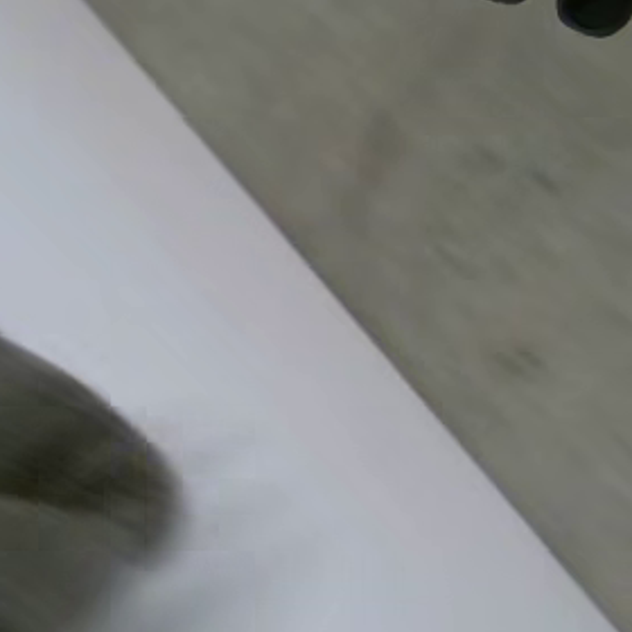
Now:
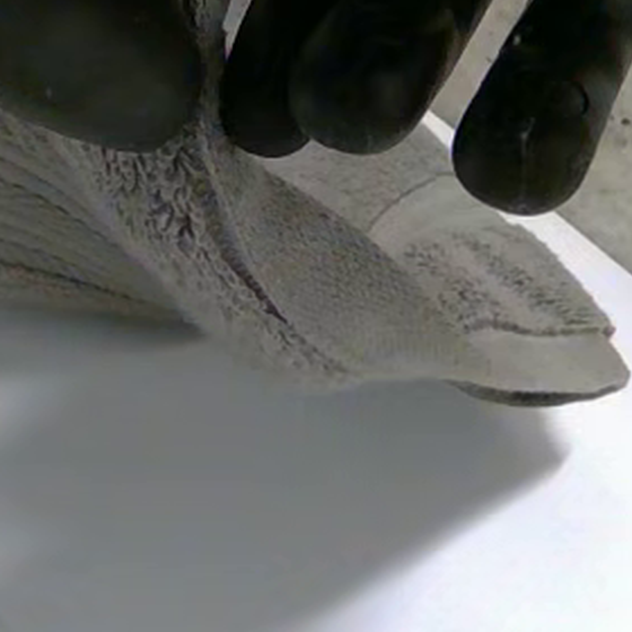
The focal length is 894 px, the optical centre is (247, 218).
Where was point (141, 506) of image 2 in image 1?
out of view
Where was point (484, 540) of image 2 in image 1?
out of view
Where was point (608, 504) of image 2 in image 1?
out of view
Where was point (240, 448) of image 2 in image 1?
out of view
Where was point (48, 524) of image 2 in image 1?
out of view
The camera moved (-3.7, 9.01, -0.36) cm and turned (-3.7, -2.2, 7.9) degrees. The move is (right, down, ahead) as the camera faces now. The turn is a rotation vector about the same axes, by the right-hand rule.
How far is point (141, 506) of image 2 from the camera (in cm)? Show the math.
Match in image 1: out of view, so can't triangulate
Depth ≈ 19.8 cm
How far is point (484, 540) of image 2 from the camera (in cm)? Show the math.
Match in image 1: out of view, so can't triangulate
Depth ≈ 26.0 cm
